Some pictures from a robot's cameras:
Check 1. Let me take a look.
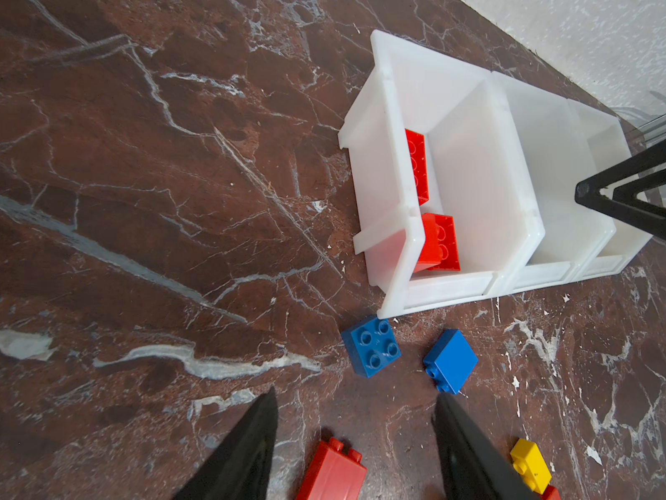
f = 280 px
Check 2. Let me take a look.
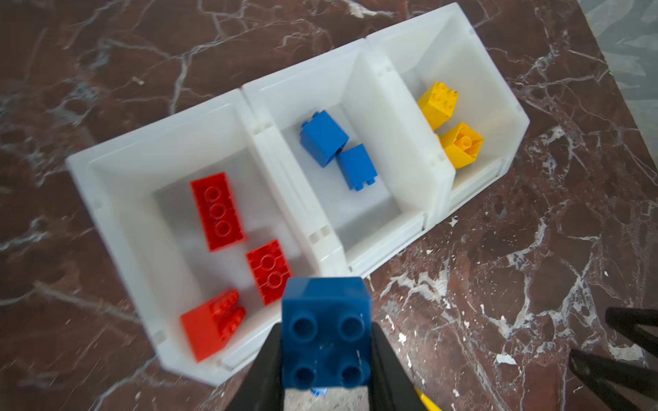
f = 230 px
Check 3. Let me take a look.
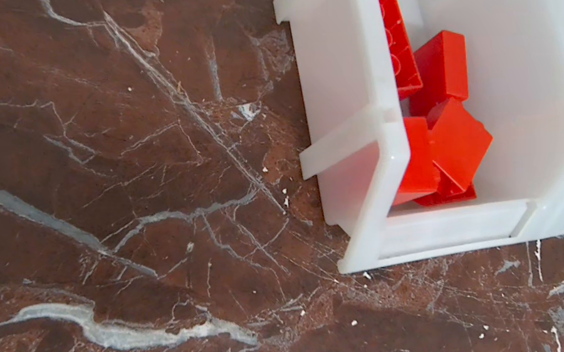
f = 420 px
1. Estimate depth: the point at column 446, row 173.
The point at column 446, row 173 sits about 9.0 inches away.
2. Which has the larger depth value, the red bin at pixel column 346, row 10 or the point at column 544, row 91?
It's the point at column 544, row 91.
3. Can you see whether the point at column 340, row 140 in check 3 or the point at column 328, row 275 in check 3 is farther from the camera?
The point at column 328, row 275 in check 3, I'd say.
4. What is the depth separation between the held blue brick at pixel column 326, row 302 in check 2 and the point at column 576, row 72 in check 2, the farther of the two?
Looks like 12.1 inches.
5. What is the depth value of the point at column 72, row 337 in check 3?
7.1 inches from the camera.
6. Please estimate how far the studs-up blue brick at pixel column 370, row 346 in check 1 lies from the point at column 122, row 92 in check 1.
Approximately 9.2 inches.
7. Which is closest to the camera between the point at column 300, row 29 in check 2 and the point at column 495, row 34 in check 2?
The point at column 300, row 29 in check 2, I think.
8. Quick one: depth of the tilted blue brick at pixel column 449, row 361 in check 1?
It's roughly 8.9 inches from the lens.
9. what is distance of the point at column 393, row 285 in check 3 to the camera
Roughly 9.9 inches from the viewpoint.
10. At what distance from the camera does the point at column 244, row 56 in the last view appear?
Somewhere near 9.8 inches.
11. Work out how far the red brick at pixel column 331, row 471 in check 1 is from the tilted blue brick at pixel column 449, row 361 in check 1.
Around 4.6 inches, point to point.
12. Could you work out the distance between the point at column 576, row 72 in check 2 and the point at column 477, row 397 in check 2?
Just about 19.3 inches.
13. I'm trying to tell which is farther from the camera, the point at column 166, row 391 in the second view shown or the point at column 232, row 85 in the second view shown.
Farther: the point at column 232, row 85 in the second view shown
